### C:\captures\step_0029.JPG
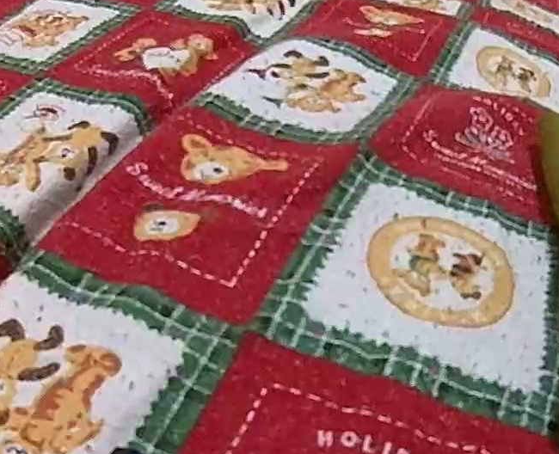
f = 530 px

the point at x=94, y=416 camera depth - 11 cm
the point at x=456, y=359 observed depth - 13 cm
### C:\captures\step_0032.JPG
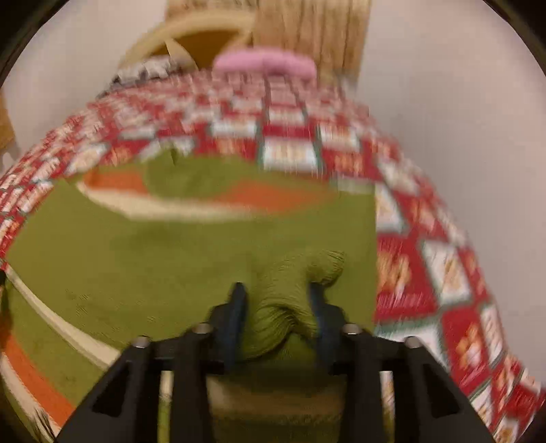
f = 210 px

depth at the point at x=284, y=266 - 13 cm
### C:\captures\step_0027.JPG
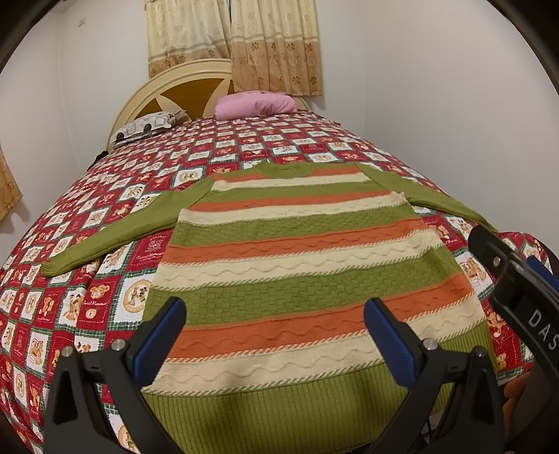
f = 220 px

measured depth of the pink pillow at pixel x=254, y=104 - 115 cm
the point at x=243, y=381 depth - 16 cm
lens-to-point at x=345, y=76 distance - 147 cm
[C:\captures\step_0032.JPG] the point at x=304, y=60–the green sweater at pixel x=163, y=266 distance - 112 cm
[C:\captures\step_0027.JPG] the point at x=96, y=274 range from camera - 27 cm
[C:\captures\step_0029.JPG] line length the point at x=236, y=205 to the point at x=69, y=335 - 7 cm
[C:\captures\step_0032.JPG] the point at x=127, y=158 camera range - 24 cm
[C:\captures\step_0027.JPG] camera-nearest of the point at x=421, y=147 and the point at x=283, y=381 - the point at x=283, y=381
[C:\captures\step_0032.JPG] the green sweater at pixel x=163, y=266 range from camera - 15 cm
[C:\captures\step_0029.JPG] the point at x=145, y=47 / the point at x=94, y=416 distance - 20 cm
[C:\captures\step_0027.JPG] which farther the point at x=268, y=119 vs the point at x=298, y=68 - the point at x=298, y=68
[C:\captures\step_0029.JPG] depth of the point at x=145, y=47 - 26 cm
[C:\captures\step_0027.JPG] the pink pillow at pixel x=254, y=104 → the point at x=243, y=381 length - 139 cm
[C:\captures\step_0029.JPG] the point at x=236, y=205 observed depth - 17 cm
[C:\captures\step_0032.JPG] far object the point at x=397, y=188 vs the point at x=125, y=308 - the point at x=397, y=188
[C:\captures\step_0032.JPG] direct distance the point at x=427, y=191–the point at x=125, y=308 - 43 cm
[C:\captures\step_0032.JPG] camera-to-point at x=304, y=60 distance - 77 cm
